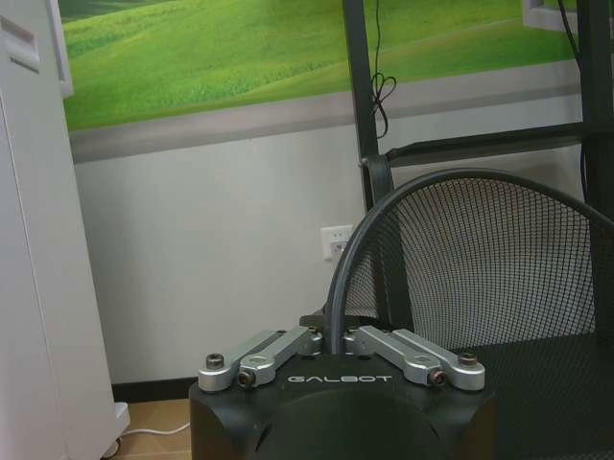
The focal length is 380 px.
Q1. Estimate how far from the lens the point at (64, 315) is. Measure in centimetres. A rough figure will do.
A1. 70 cm

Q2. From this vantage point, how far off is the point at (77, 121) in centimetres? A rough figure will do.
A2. 100 cm

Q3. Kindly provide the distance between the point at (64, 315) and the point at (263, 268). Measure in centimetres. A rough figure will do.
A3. 47 cm

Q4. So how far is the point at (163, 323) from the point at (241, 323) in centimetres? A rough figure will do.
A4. 22 cm

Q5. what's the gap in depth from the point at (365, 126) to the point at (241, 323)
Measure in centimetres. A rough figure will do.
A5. 21 cm

